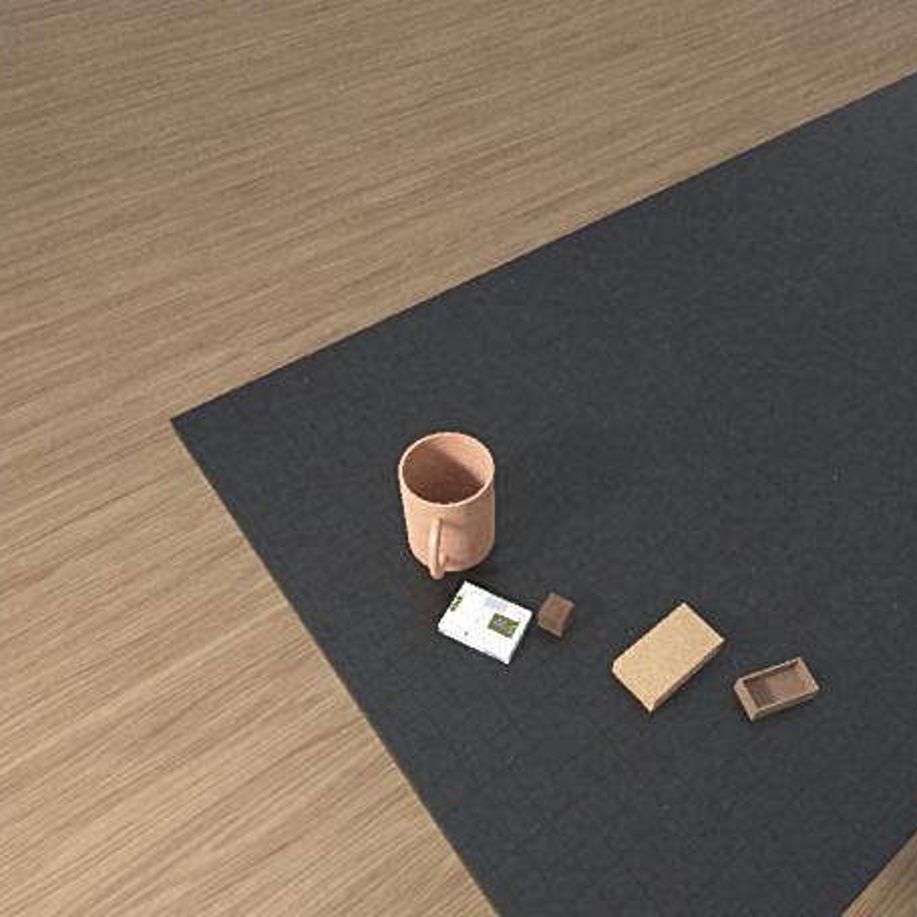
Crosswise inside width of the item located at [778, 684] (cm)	3
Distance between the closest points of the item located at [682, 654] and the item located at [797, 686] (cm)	3
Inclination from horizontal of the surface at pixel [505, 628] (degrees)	0
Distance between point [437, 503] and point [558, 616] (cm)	20
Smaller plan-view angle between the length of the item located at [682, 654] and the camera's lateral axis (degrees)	37
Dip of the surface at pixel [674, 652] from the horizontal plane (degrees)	0
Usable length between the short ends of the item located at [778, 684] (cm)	6
